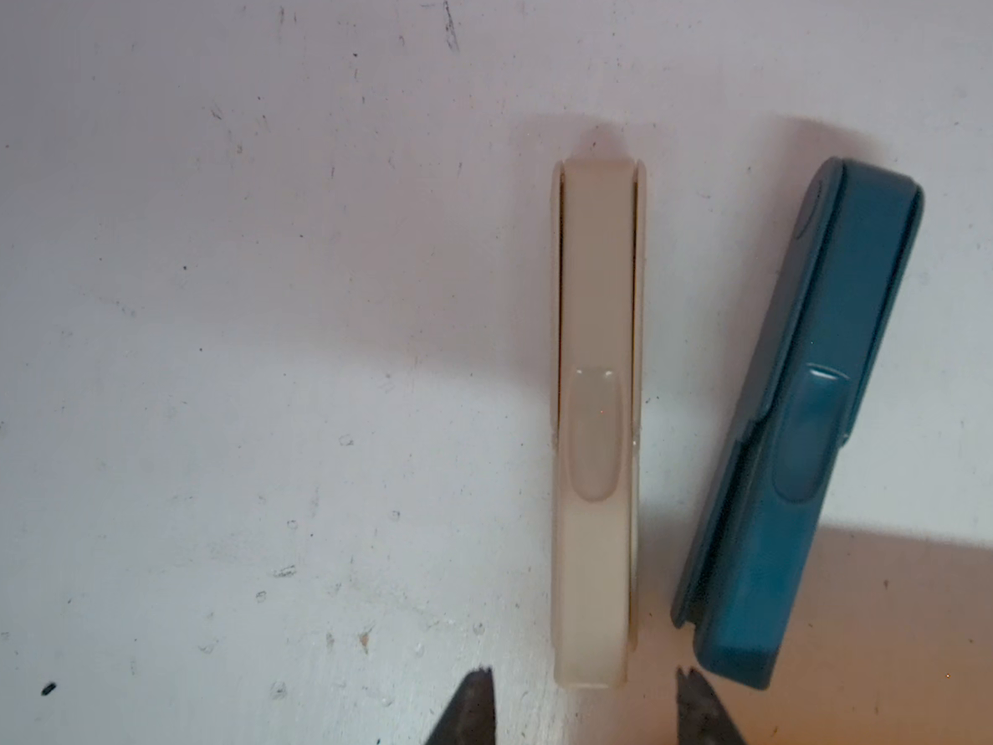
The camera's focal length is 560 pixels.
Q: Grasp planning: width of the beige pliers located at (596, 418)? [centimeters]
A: 2.3cm
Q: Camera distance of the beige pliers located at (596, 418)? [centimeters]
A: 15.5cm
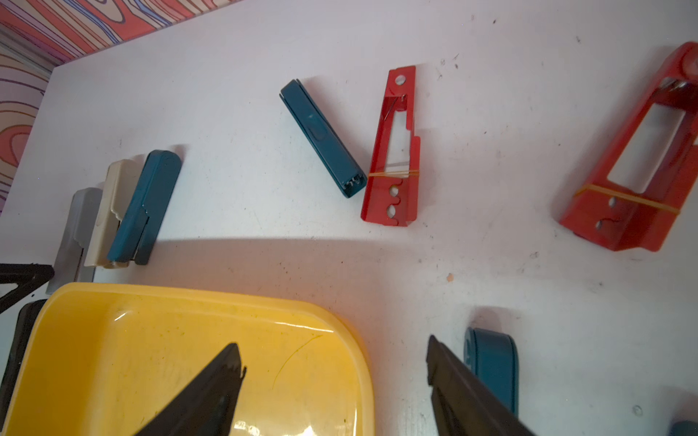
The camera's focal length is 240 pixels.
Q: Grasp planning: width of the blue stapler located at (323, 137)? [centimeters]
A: 2.5cm
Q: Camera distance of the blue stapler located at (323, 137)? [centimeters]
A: 24.3cm
